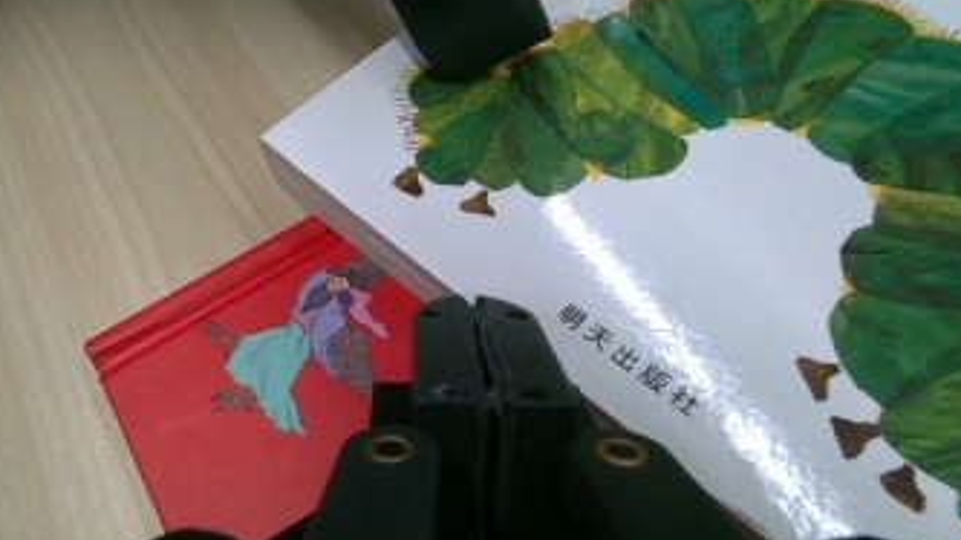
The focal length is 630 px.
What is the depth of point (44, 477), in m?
0.121
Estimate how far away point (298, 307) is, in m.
0.126
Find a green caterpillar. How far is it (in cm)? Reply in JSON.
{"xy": [919, 319], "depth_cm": 9.9}
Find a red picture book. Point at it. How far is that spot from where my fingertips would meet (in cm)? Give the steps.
Where the fingertips would meet: at (455, 336), depth ≈ 11.2 cm
Red picture book: at (214, 417), depth ≈ 11.5 cm
Ahead = object depth − fingertip depth = 11.5 − 11.2 = 0.3 cm
Right of the fingertips ≈ -4.4 cm
Down from the fingertips ≈ 1.5 cm
Distance = √(ahead² + right² + down²) = √(0.3² + (-4.4)² + 1.5²) = 4.7 cm
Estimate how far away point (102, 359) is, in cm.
12.3
